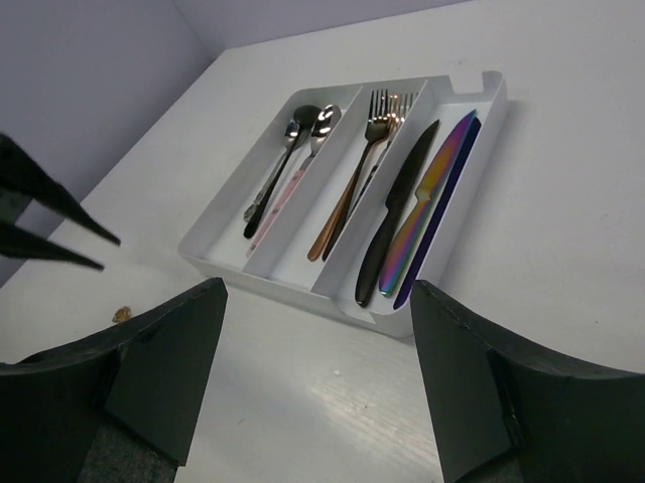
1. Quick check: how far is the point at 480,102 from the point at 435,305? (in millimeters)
343 mm
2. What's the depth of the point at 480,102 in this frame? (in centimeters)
39.6 cm
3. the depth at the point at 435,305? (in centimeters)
11.5 cm
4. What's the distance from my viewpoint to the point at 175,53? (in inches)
32.6 in
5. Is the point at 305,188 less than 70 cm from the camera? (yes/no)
yes
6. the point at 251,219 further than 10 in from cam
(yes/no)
yes
